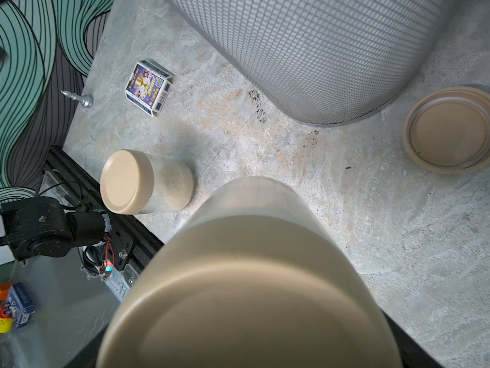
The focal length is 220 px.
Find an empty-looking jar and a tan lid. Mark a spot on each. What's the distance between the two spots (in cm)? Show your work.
Empty-looking jar: at (146, 183), depth ≈ 28.6 cm
Tan lid: at (126, 181), depth ≈ 29.2 cm
Gap in the image plane ≈ 2.9 cm
Depth gap = 29.2 - 28.6 = 0.6 cm
Straight-line distance = √(gap in the image plane² + depth gap²) = √(2.9² + 0.6²) = 3.0 cm
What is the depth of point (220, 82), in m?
0.375
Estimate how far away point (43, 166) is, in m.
0.625
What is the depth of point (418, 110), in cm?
25.4
